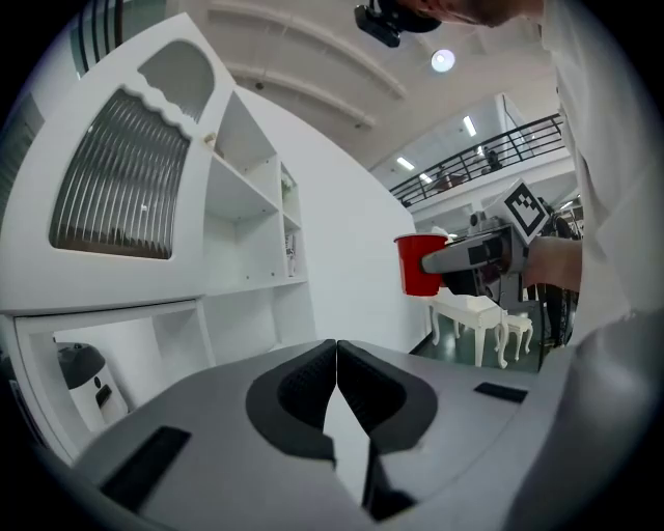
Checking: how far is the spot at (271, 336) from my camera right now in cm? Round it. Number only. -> 91
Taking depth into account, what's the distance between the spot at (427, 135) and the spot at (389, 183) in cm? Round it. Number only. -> 193
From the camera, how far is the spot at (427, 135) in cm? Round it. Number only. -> 324
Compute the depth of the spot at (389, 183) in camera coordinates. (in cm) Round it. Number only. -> 481
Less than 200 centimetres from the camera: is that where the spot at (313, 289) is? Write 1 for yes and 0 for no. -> 1
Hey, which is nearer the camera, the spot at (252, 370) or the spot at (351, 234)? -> spot at (252, 370)
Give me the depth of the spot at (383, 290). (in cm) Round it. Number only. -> 154
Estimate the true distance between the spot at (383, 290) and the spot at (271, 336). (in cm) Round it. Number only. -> 111
